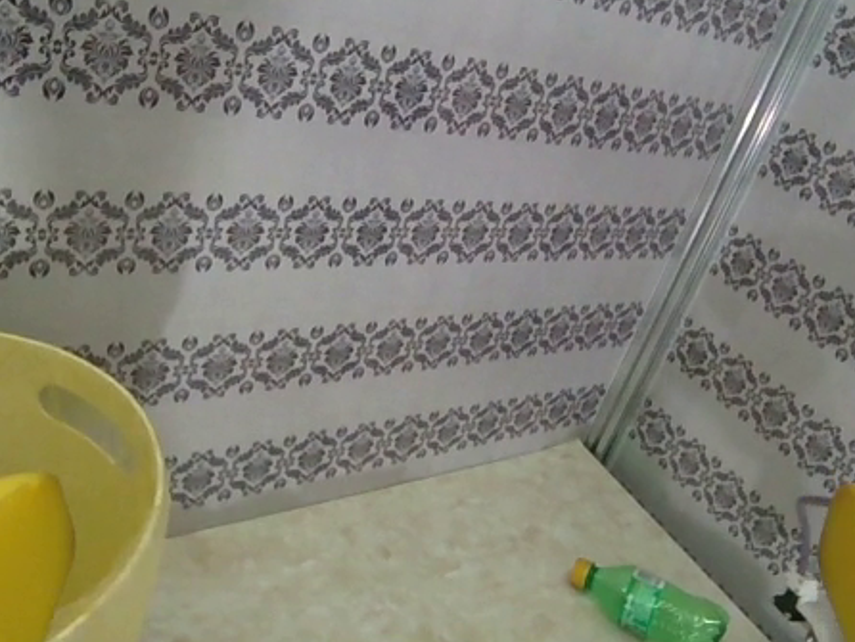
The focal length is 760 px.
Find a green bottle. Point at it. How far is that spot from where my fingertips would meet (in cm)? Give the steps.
Where the fingertips would meet: pixel (446, 517), depth ≈ 9.4 cm
Green bottle: pixel (647, 604), depth ≈ 76.5 cm
Forward = object depth - fingertip depth = 76.5 - 9.4 = 67.1 cm
Right of the fingertips ≈ 21.1 cm
Down from the fingertips ≈ 33.6 cm
Total distance = sqrt(forward^2 + right^2 + down^2) = sqrt(67.1^2 + 21.1^2 + 33.6^2) = 78.0 cm
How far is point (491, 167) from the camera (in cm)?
72.2
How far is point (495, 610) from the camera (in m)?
0.770
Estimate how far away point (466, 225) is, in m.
0.742
